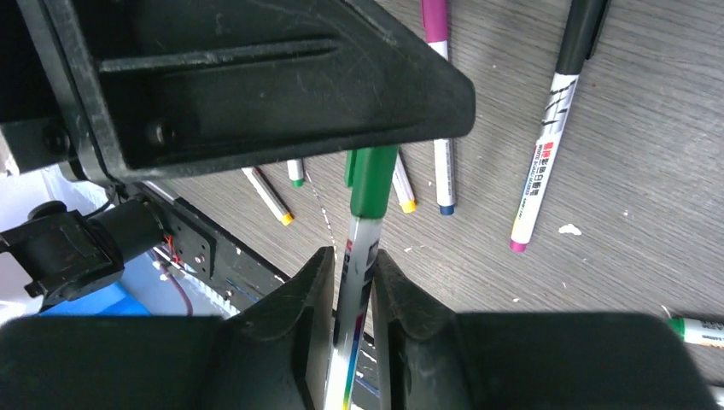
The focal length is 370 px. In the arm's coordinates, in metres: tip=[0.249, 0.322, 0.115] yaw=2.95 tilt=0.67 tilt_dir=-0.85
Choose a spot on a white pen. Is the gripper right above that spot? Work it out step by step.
White pen: at (403, 200)
Spot straight below the gripper: (436, 176)
Gap right in the image ≈ -0.020 m
Gap up in the image ≈ -0.021 m
Image right, in the arm's axes = (cos(yaw), sin(yaw)) = (cos(2.95), sin(2.95)) = (-0.982, 0.190)
Image up, in the arm's axes = (-sin(yaw), cos(yaw)) = (-0.190, -0.982)
Move = gap right × image right + gap up × image up = -0.020 × (-0.982, 0.190) + (-0.021) × (-0.190, -0.982) = (0.024, 0.017) m
New position = tip + move = (0.249, 0.322) + (0.024, 0.017) = (0.273, 0.339) m
Distance to move = √(0.024² + 0.017²) = 0.029 m
Lined up (within 0.02 m)? 0.029 ≥ 0.02, so no
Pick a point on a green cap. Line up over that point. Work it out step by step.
Green cap: at (373, 160)
Spot straight below the gripper: (436, 176)
Gap right in the image ≈ 0.022 m, ignoring height (the point only appears left of the landing spot because of the viewpoint)
Gap up in the image ≈ 0.051 m
Image right, in the arm's axes = (cos(yaw), sin(yaw)) = (cos(2.95), sin(2.95)) = (-0.982, 0.190)
Image up, in the arm's axes = (-sin(yaw), cos(yaw)) = (-0.190, -0.982)
Move = gap right × image right + gap up × image up = 0.022 × (-0.982, 0.190) + 0.051 × (-0.190, -0.982) = (-0.031, -0.046) m
New position = tip + move = (0.249, 0.322) + (-0.031, -0.046) = (0.218, 0.276) m
Distance to move = √((-0.031)² + (-0.046)²) = 0.055 m
Lined up to begin with (within 0.02 m)? 0.055 ≥ 0.02, so no
